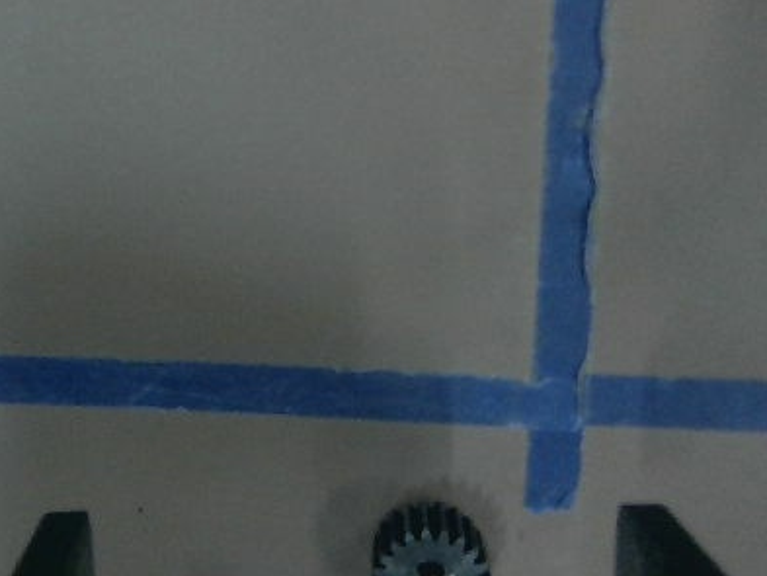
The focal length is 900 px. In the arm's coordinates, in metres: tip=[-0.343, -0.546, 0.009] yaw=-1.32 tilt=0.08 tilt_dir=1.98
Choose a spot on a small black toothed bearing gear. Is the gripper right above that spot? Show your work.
Small black toothed bearing gear: at (432, 569)
Spot straight below the gripper: (349, 493)
Gap right in the picture ≈ 0.016 m
Gap up in the picture ≈ -0.011 m
Picture right, in the arm's axes = (cos(yaw), sin(yaw)) = (cos(-1.32), sin(-1.32)) = (0.248, -0.969)
Picture up, in the arm's axes = (-sin(yaw), cos(yaw)) = (0.969, 0.248)
Move = gap right * picture right + gap up * picture up = 0.016 * (0.248, -0.969) + (-0.011) * (0.969, 0.248) = (-0.007, -0.018) m
New position = tip + move = (-0.343, -0.546) + (-0.007, -0.018) = (-0.350, -0.564) m
Length of the move = sqrt((-0.007)^2 + (-0.018)^2) = 0.019 m
Lined up (within 0.02 m)? 0.019 < 0.02, so yes
